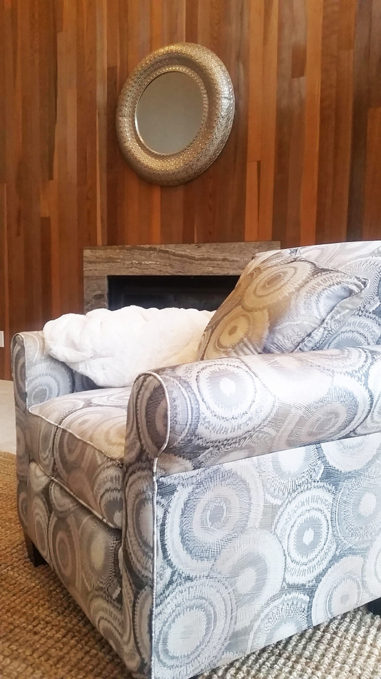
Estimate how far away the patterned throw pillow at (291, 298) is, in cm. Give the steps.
Endpoints: (198, 359), (365, 282)
Actual size ≈ 35.3 cm
Size in pixels = √((365 − 198)² + (359 − 282)²) = 184 px
Focal length ≈ 520 px
Depth = focal length × actual size / size in pixels = 520 × 35.3 / 184 = 99.8 cm
